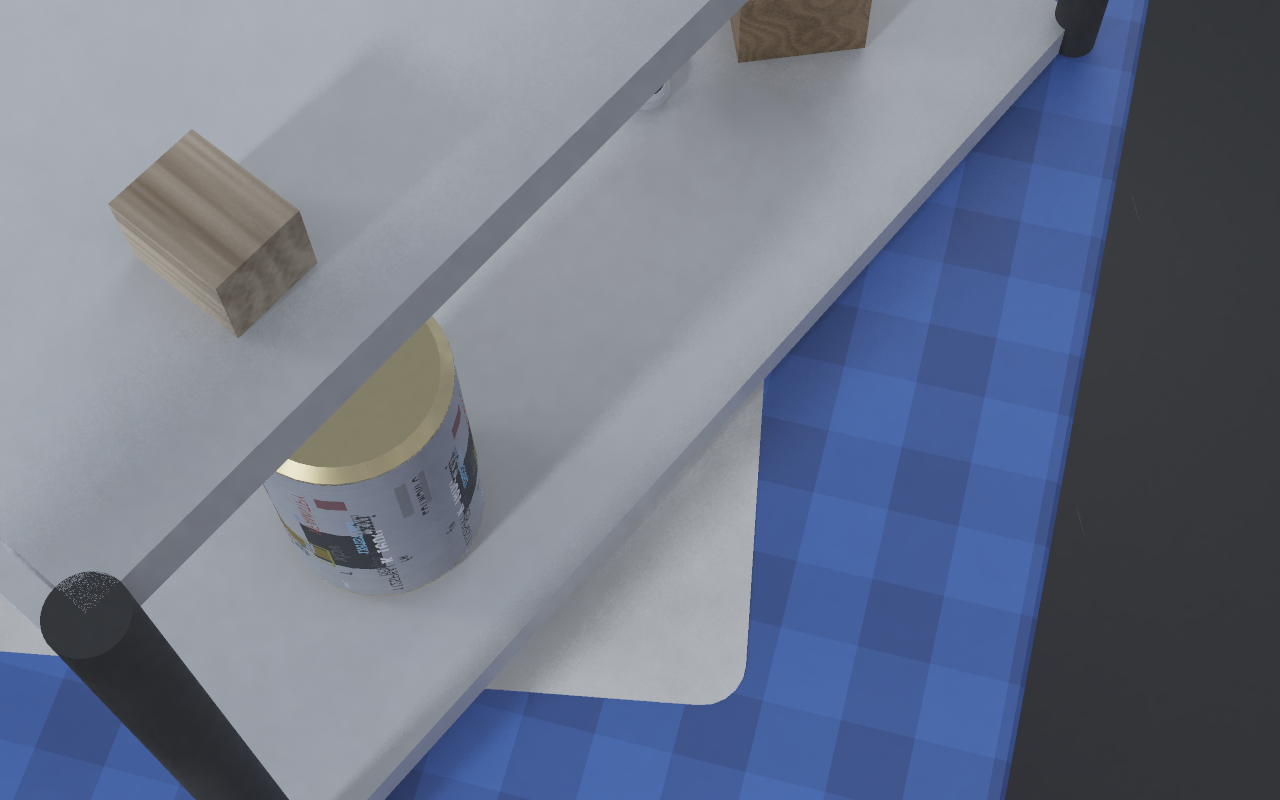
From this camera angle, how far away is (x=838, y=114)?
0.770 metres

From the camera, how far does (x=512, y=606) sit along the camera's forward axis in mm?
678

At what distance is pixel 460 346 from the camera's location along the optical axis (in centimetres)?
72.6

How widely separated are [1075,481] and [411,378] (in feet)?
3.553

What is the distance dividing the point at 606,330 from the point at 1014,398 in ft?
0.533

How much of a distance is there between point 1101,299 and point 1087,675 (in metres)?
0.352

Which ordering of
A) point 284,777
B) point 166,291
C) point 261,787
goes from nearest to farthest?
point 166,291, point 261,787, point 284,777

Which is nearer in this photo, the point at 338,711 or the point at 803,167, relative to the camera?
the point at 338,711

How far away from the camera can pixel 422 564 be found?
0.661 m

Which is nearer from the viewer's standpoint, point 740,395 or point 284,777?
point 284,777

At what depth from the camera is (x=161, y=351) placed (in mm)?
433

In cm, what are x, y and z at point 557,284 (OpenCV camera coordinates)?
(-3.3, -4.6, 73.7)

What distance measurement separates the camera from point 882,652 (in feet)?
2.248

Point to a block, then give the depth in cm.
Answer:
(214,232), 42.0 cm

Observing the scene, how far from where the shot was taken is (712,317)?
0.729 metres

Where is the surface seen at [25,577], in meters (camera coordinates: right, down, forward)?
(-0.227, 0.066, 0.687)

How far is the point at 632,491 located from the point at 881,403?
10.8 cm

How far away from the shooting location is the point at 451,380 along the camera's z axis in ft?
1.968
